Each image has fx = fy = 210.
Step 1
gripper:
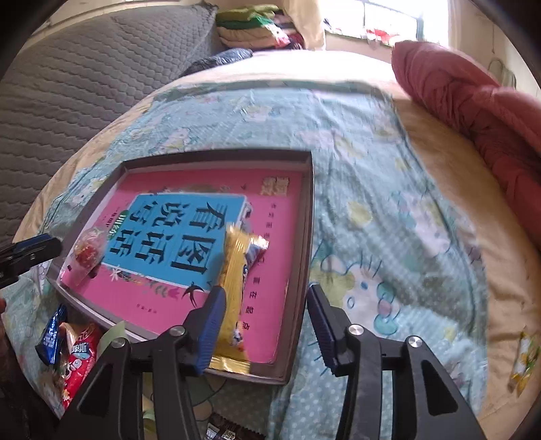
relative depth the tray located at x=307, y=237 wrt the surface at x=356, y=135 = -0.14 metres
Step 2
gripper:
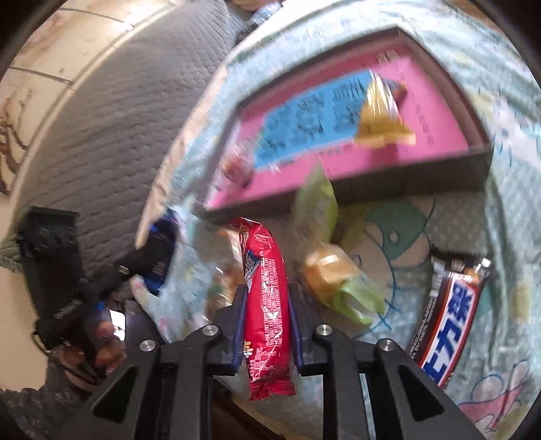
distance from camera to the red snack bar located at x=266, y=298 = 0.10 metres
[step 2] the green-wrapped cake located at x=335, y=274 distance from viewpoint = 0.10 metres
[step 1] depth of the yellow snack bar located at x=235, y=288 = 0.14 metres
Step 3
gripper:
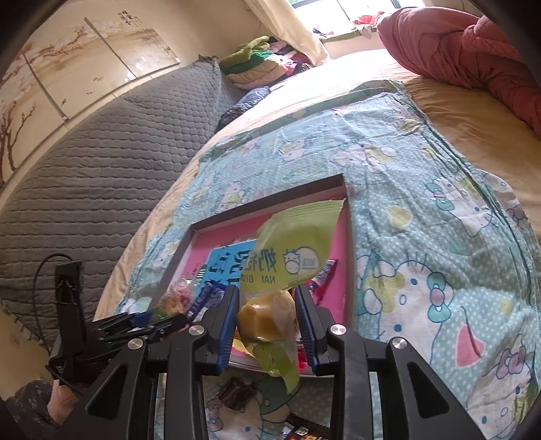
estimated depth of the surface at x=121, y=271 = 0.53 metres
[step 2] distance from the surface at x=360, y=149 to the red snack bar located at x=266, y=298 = 0.13 metres
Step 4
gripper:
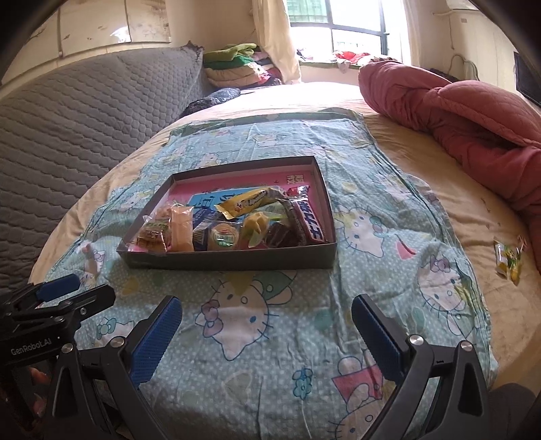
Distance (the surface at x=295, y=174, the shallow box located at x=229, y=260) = 0.22 metres
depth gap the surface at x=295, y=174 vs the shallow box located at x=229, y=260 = 0.14 metres
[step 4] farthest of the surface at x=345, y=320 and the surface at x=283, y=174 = the surface at x=283, y=174
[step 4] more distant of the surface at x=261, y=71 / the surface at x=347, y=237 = the surface at x=261, y=71
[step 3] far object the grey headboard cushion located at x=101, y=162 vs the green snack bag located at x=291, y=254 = the grey headboard cushion
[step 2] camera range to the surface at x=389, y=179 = 0.10 metres
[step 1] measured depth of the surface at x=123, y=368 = 0.05 metres
